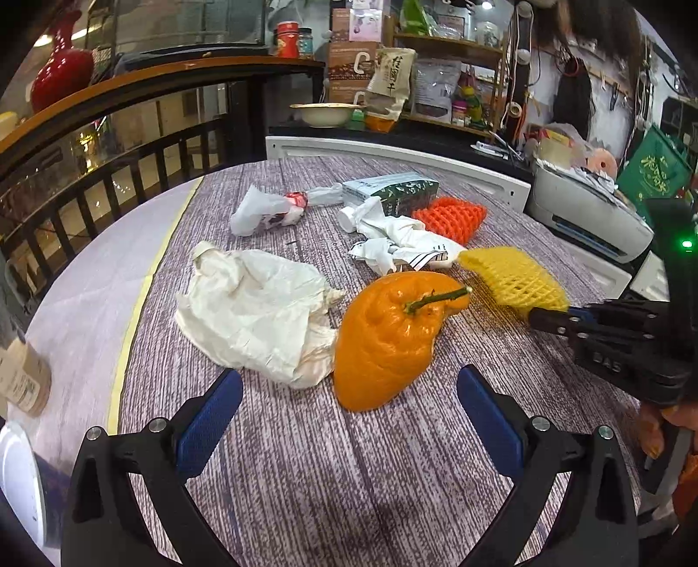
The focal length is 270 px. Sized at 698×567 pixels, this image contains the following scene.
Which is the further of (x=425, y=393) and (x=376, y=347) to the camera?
(x=425, y=393)

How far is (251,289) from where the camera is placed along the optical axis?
0.185 m

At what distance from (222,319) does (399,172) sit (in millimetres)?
441

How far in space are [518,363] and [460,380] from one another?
103mm

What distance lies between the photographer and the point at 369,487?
0.373 ft

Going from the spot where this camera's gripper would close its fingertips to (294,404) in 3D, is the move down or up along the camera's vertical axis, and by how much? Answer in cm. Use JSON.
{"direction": "down", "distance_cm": 3.2}

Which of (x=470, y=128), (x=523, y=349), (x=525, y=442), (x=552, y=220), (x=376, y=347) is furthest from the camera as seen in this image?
(x=470, y=128)

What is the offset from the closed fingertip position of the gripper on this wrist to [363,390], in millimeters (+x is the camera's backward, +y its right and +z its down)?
(-4, 7, 16)

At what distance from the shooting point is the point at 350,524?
97 mm

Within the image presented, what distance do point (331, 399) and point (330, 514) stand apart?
0.070 meters

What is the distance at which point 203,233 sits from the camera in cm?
28.8

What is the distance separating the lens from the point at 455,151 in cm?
56.4

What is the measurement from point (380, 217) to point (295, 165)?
32.2 centimetres

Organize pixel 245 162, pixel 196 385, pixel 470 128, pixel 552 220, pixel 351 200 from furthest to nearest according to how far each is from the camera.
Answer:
pixel 245 162 → pixel 470 128 → pixel 552 220 → pixel 351 200 → pixel 196 385

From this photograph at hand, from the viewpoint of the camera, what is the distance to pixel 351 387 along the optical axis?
5.43 inches

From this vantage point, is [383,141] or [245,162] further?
[245,162]

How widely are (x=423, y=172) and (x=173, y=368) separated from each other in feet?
1.671

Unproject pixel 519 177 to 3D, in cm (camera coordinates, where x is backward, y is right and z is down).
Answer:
(-52.2, 42.0, -28.7)

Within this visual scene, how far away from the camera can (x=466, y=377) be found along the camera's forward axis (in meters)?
0.101

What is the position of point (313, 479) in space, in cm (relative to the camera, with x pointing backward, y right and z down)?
(-11.6, -1.9, 9.8)

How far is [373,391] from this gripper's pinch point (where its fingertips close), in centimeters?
2.1

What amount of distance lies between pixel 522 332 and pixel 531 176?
0.539m

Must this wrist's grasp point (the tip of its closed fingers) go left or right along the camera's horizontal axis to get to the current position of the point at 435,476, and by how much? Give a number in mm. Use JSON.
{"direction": "right", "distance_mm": 47}

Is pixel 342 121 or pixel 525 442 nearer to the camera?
pixel 525 442

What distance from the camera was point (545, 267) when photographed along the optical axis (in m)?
0.266

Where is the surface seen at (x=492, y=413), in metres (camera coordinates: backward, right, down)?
(-0.076, 0.049, 0.041)

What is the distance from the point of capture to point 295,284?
0.207 meters
